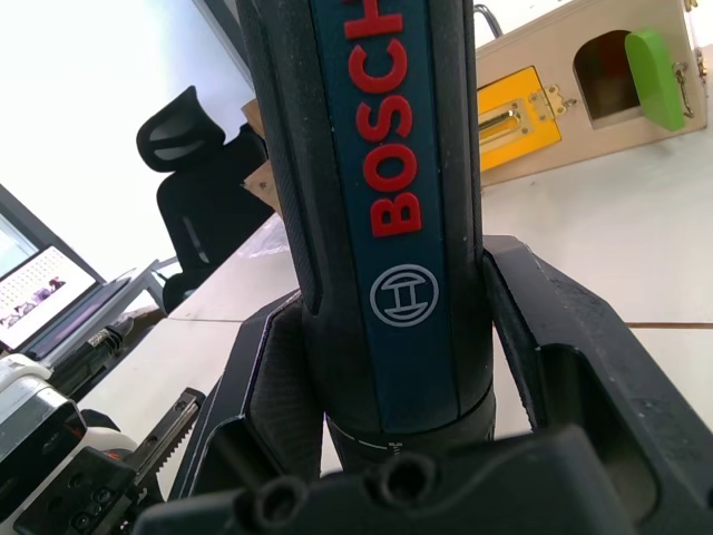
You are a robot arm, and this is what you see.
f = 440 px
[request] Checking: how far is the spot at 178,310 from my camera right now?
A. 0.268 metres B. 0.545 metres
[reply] B
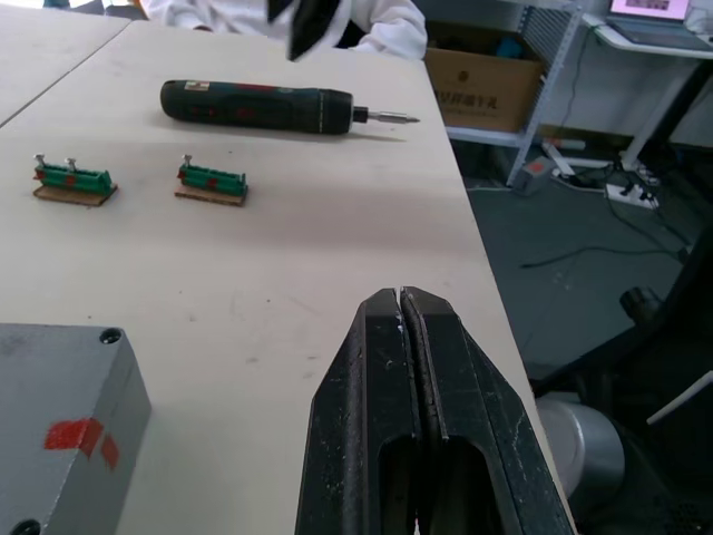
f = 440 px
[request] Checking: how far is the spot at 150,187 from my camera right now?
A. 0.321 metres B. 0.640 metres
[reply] A
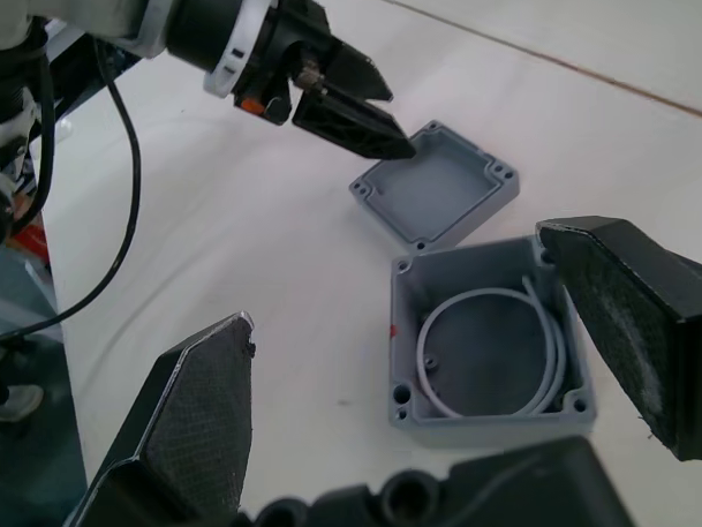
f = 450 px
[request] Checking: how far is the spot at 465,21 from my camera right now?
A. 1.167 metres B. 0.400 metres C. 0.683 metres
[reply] B
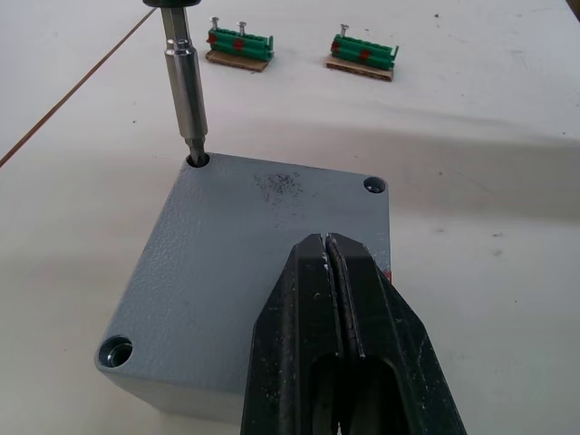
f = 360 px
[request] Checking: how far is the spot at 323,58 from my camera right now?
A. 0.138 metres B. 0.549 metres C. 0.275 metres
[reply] C
